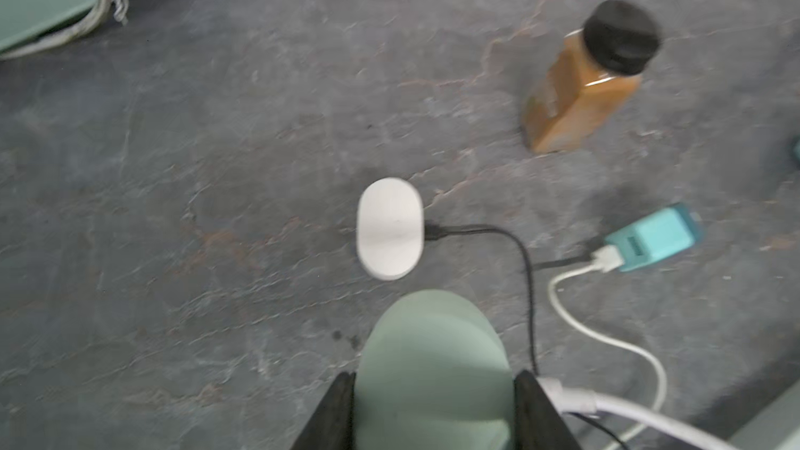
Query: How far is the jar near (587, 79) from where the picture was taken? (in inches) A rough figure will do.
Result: Looks like 8 in.
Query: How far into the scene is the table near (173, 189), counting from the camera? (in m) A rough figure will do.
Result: 0.23 m or so.
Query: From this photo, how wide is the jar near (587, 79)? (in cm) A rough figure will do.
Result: Probably around 5 cm.
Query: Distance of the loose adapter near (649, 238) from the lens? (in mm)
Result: Somewhere near 229 mm.
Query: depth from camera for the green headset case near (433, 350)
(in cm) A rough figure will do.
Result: The camera is 8 cm from the green headset case near (433, 350).
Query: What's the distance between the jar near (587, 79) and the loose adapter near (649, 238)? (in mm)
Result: Estimated: 104 mm.
